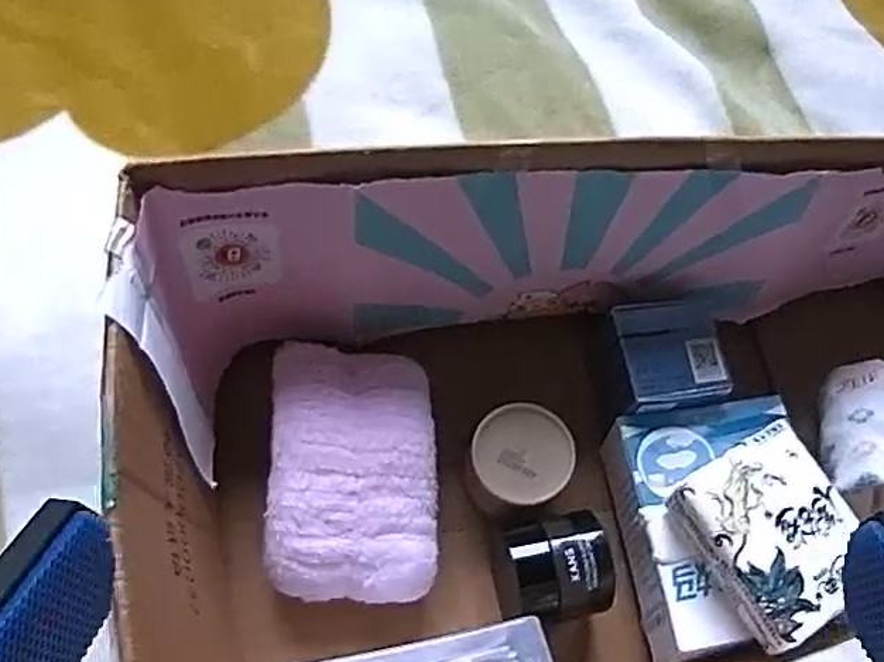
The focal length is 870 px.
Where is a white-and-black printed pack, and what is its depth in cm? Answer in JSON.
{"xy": [763, 538], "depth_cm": 24.3}
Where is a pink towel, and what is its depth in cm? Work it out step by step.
Pixel: (345, 473)
Edge pixels: (348, 601), (359, 354)
Size in pixels = √((359 - 348)² + (601 - 354)²) = 247 px
Physical size ≈ 7.9 cm
Distance from the camera = focal length · physical size / size in pixels = 870 · 7.9 / 247 = 27.8 cm
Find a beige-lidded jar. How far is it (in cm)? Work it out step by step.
Pixel: (524, 453)
Edge pixels: (469, 454), (576, 454)
Size in pixels = 576 - 469 = 107 px
Physical size ≈ 3.6 cm
Distance from the camera = focal length · physical size / size in pixels = 870 · 3.6 / 107 = 29.3 cm
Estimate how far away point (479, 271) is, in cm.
29.0
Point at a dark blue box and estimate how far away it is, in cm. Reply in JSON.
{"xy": [668, 354], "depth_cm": 29.4}
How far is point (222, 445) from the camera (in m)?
0.280
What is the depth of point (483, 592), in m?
0.277
